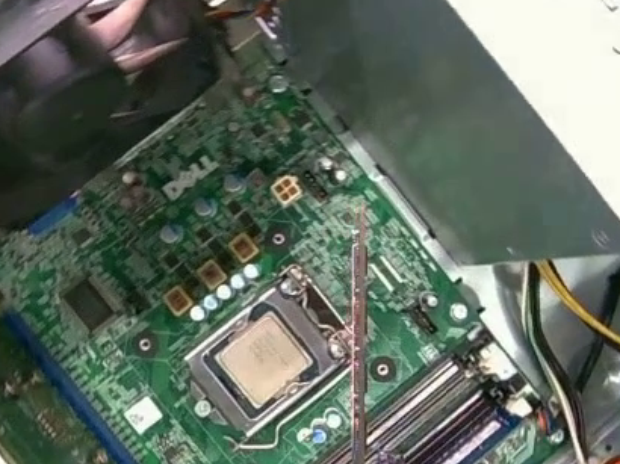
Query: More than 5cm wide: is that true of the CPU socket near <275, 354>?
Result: yes
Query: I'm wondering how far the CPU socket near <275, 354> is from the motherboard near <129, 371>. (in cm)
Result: 6.6cm
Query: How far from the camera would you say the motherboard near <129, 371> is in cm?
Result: 26.4cm
